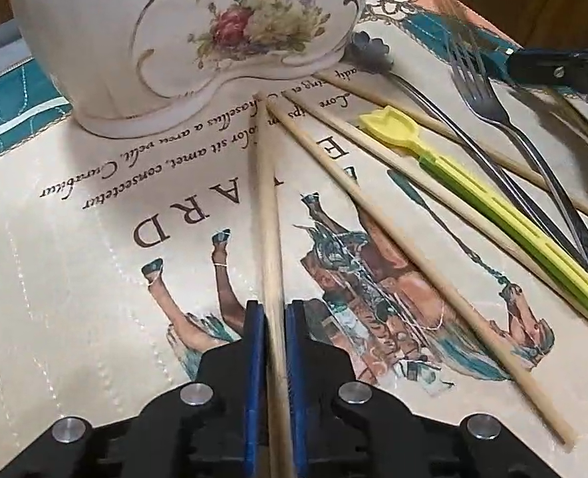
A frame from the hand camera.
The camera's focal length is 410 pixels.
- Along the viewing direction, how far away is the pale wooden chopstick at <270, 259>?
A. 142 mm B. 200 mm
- A. 142 mm
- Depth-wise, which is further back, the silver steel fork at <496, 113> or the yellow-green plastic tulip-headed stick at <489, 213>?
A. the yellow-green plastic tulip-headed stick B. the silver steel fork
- B. the silver steel fork
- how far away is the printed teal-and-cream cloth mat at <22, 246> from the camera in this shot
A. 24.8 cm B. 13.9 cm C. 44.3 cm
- B. 13.9 cm
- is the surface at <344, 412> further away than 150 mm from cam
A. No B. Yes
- A. No
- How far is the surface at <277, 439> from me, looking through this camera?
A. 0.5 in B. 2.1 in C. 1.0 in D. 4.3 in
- D. 4.3 in
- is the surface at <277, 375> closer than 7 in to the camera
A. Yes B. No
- A. Yes
